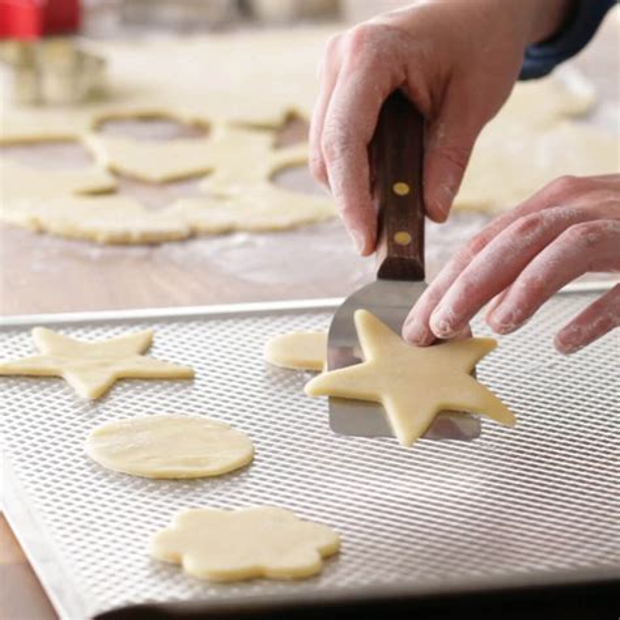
In real life, the round dough circle seen at (169, 446) is about 7.9 cm long.
A grasp on the wooden spatula handle seen at (399, 189) requires a jaw opening of about 2.5 cm.
End to end, the star-shaped cookie dough seen at (413, 378) spans about 9.7 cm.
End to end, the flower-shaped cookie dough seen at (245, 544) spans about 8.1 cm.
To grasp the stainless steel blade seen at (351, 353), the gripper must open about 7.2 cm.
